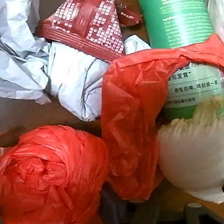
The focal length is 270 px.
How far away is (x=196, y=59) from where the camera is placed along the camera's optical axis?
150 mm

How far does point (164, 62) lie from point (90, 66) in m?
0.043

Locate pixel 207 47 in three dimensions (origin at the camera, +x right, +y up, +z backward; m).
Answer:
(0.060, 0.039, -0.153)

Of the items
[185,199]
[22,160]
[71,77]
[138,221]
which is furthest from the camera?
[185,199]

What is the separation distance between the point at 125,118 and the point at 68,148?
3.6 centimetres

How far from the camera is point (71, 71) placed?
0.483ft

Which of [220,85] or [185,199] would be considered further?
[185,199]

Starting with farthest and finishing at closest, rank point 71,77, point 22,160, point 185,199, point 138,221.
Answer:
1. point 185,199
2. point 71,77
3. point 22,160
4. point 138,221

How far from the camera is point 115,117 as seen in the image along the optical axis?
14.4 centimetres

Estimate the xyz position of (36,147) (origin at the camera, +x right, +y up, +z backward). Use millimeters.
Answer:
(-36, -17, -124)

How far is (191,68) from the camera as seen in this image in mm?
156

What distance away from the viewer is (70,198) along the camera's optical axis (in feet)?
0.390

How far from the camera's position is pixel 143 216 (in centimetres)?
9.0

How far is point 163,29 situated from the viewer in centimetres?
16.5

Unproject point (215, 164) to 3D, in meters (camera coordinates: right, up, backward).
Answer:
(0.060, -0.028, -0.143)

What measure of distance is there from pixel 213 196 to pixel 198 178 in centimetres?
2.0

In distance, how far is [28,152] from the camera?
0.122m

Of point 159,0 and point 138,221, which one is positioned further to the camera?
point 159,0

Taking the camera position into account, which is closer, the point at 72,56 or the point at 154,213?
the point at 154,213

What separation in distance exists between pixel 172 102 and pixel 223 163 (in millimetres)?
50

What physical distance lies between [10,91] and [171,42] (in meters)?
0.103

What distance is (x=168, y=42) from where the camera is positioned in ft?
0.541

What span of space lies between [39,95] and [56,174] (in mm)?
43
